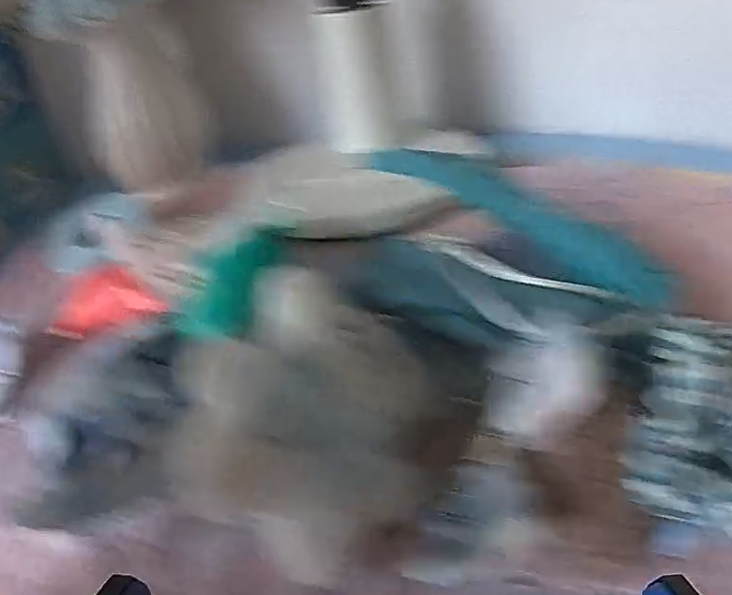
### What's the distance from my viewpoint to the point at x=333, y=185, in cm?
34.7

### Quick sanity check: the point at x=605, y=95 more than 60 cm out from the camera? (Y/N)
N

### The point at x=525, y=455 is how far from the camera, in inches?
5.9

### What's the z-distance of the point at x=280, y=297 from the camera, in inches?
7.5

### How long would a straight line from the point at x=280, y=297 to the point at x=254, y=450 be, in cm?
5.5

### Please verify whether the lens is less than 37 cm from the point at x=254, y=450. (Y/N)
Y

